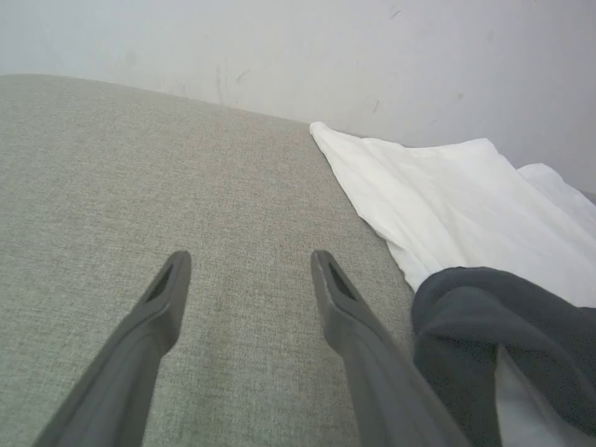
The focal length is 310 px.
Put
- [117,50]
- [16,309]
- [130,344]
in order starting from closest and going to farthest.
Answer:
1. [130,344]
2. [16,309]
3. [117,50]

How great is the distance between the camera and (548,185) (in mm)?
374

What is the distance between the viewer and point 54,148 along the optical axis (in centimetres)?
21.2

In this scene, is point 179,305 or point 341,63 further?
point 341,63

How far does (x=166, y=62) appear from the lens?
464 mm

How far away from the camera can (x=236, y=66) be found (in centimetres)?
47.5

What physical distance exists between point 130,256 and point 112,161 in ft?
0.327

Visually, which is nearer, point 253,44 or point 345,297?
point 345,297

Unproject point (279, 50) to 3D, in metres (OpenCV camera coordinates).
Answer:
(-0.029, -0.266, 0.462)

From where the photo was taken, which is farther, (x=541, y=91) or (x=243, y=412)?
(x=541, y=91)

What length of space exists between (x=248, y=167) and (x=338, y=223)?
0.087 meters

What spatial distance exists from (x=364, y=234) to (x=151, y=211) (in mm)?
142

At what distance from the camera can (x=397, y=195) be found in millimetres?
254

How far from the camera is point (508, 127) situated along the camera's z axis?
1.842 feet

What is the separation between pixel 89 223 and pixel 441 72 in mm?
531

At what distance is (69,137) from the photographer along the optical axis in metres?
0.228

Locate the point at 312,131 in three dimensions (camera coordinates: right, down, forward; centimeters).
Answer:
(1.5, -10.1, 33.9)

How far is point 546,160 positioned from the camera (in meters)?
0.610

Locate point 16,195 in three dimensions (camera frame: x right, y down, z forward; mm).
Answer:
(-176, -17, 168)

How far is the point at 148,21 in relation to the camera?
0.423 metres

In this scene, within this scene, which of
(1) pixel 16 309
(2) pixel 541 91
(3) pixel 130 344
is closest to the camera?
(3) pixel 130 344

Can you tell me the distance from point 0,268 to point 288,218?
16.2 cm

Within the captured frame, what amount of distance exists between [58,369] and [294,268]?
0.396ft
